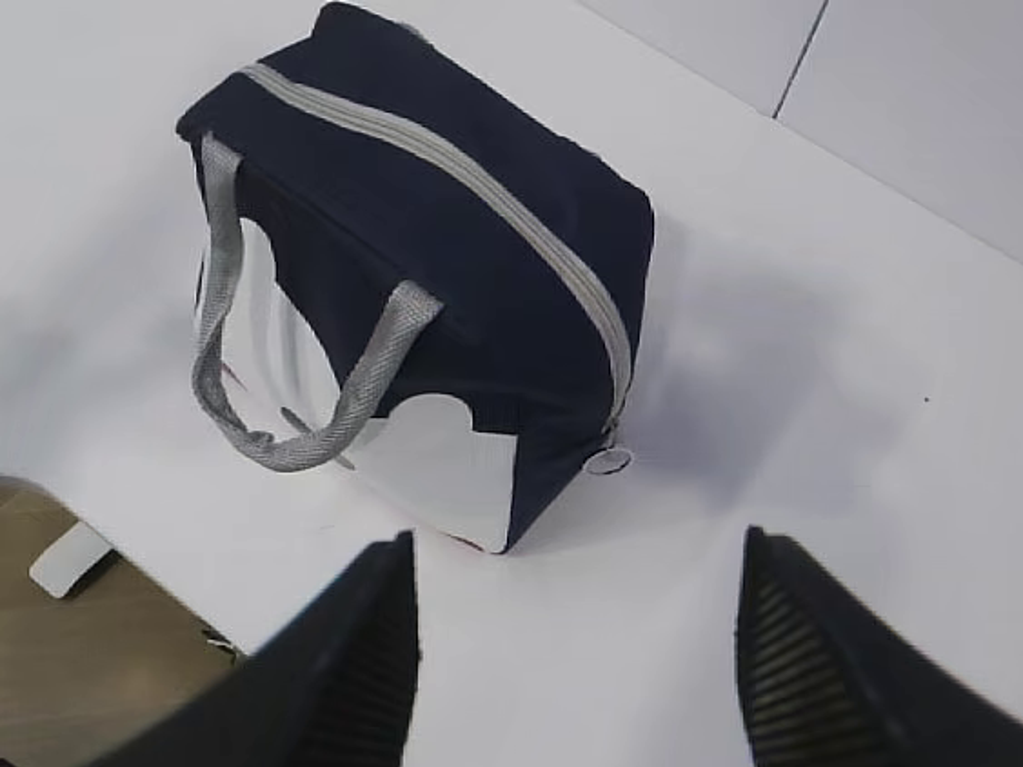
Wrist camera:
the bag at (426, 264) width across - 20.1 centimeters
